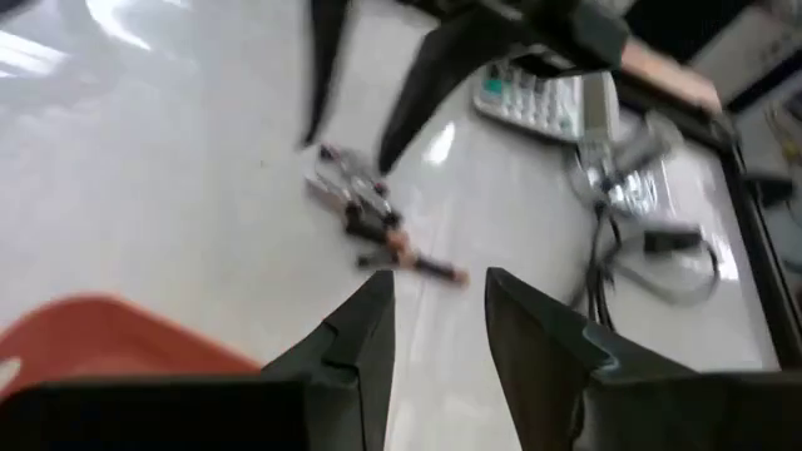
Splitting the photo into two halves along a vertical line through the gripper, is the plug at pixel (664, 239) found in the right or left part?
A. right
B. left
A
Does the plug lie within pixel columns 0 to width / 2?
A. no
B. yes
A
